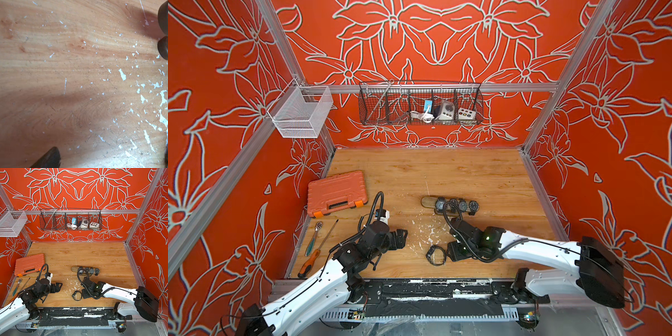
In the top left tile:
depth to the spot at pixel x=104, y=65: 0.189 meters
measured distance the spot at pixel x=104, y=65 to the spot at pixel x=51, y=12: 0.105 meters
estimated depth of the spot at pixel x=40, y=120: 0.154 meters
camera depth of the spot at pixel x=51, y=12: 0.191 meters
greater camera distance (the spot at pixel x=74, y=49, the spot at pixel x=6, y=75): The spot at pixel x=74, y=49
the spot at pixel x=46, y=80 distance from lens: 0.167 meters
